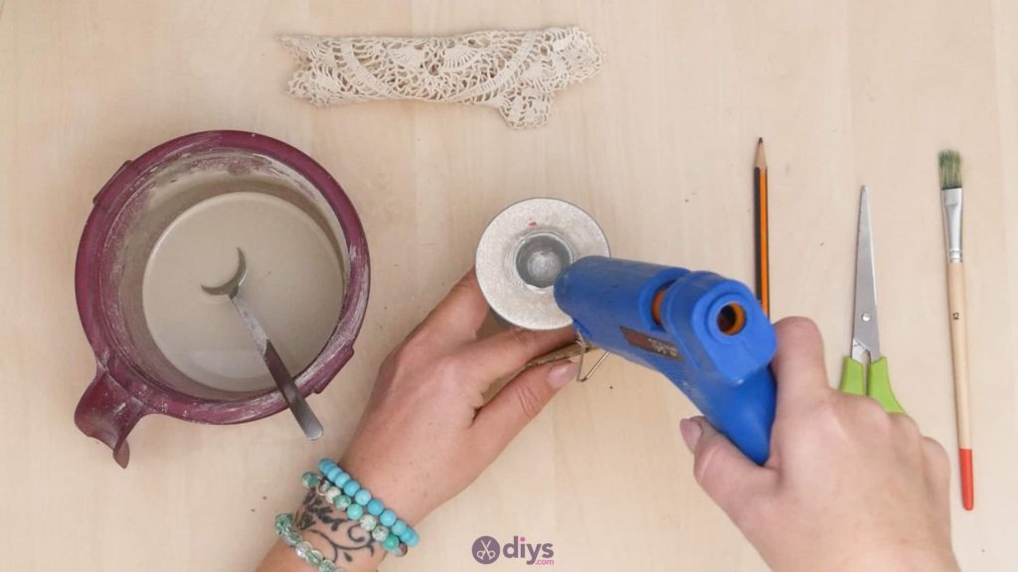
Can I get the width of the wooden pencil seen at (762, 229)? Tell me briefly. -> Roughly 0.6 cm.
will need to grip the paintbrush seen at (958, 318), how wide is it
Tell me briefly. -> Best guess: 1.0 cm.
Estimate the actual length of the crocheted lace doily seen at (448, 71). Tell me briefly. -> Probably 17.0 cm.
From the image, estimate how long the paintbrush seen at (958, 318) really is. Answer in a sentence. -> My estimate is 20.0 cm.
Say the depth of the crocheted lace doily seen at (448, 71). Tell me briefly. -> 54.3 cm from the camera.
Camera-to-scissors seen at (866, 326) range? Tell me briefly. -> Somewhere near 54.9 cm.
